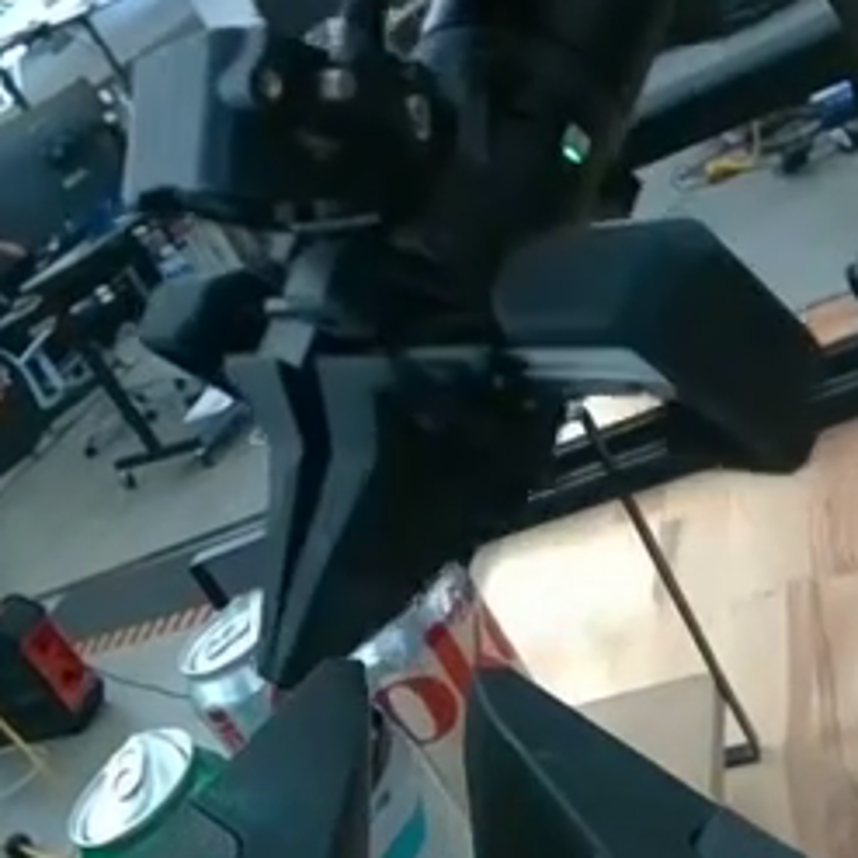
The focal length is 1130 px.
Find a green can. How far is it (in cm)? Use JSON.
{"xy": [154, 769], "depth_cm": 39.9}
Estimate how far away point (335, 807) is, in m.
0.074
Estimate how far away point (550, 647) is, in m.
0.641
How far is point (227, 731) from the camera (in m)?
0.449
